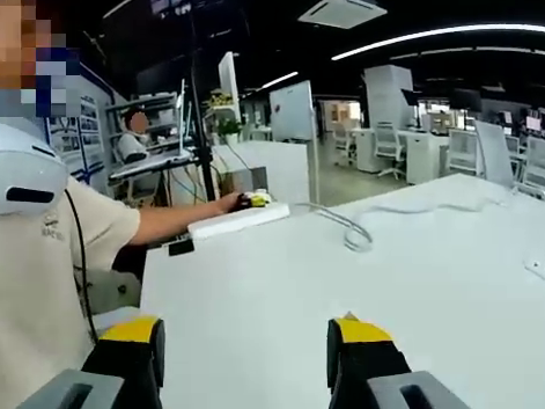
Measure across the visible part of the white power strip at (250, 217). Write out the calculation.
Actual size ≈ 23.1 cm
Endpoints: (190, 232), (289, 208)
Size in the image = √((289 − 190)² + (232 − 208)²) = 102 px
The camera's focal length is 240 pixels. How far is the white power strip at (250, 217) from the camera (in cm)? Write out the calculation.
Distance = focal length × actual size ÷ size in the image = 240 × 23.1 ÷ 102 = 54.4 cm
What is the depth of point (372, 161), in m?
3.687
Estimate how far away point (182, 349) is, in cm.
22.1
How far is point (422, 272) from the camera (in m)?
0.278
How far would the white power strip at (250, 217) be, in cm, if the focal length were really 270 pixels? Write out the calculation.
Distance = focal length × actual size ÷ size in the image = 270 × 23.1 ÷ 102 = 61.1 cm
